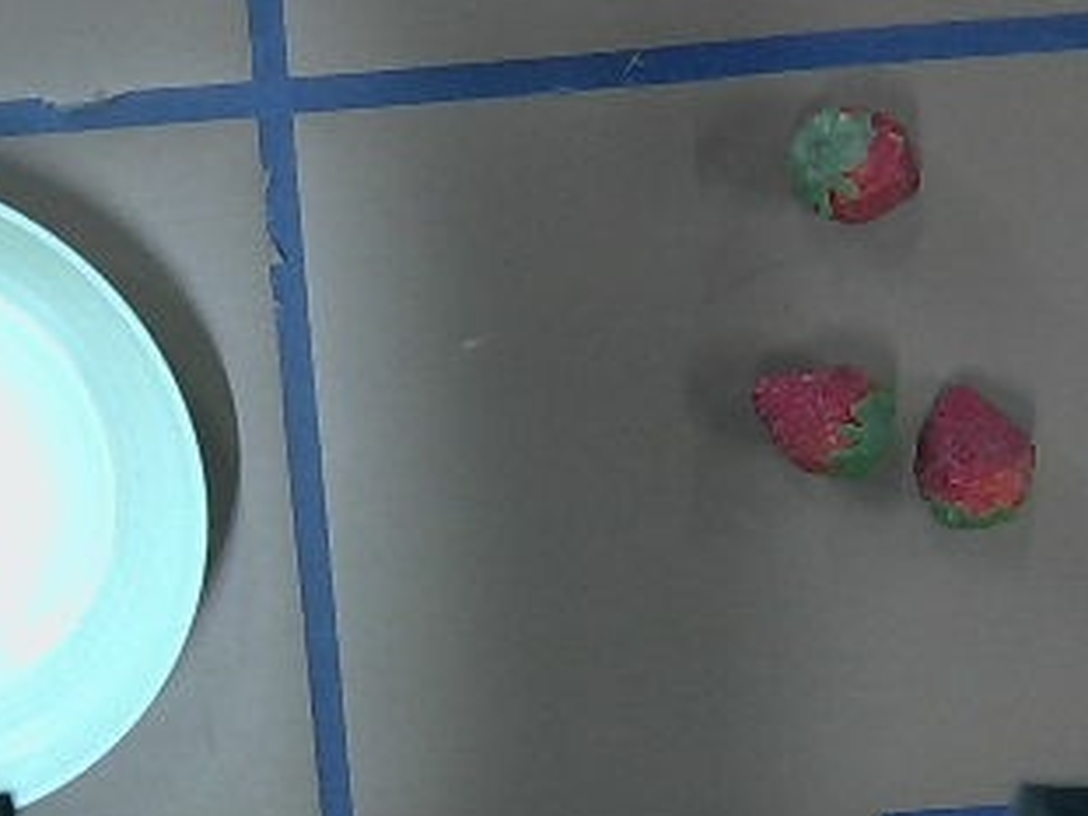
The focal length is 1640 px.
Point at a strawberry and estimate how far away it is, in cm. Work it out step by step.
Position in the image: (827, 418)
Edge pixels: (760, 420), (893, 420)
Apparent size = 893 - 760 = 133 px
Real size: about 3.6 cm
Distance from the camera = focal length * real size / apparent size = 1640 * 3.6 / 133 = 44.4 cm
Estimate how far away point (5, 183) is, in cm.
45.8
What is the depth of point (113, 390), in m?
0.459
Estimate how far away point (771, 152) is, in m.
0.453
